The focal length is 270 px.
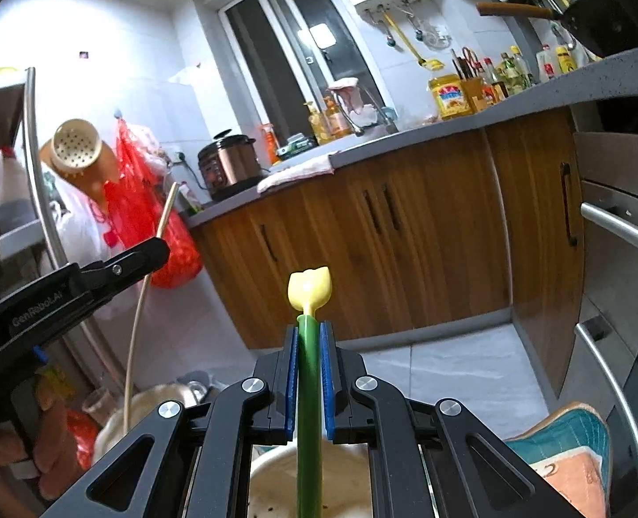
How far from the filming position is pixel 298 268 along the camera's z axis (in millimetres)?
1019

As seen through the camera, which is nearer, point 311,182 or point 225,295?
point 311,182

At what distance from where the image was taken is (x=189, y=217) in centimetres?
104.4

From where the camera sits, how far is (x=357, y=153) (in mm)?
787

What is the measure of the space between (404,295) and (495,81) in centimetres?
92.0

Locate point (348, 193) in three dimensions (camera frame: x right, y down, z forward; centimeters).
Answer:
(9.7, -21.2, 86.4)

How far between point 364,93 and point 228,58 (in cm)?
95.9

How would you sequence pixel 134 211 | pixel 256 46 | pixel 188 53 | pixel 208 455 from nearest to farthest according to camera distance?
1. pixel 208 455
2. pixel 134 211
3. pixel 188 53
4. pixel 256 46

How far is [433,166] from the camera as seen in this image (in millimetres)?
756

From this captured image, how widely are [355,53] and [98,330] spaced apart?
1.720 m

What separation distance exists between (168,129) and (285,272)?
913 mm

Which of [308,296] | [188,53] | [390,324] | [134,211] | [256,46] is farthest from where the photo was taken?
[256,46]

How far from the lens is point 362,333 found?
1.057m

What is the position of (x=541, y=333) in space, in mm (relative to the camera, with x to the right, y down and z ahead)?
(629, 204, 557)

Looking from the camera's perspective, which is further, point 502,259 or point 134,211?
point 502,259

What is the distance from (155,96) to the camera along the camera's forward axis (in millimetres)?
1000

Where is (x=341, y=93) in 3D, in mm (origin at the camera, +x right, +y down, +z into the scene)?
(101, -719, 1024)

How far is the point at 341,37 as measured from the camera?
4.021 ft

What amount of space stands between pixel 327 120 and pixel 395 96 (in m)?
0.394

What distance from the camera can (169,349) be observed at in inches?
34.06

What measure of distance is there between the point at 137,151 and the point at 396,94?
1.201 m

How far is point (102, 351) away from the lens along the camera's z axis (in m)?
0.366
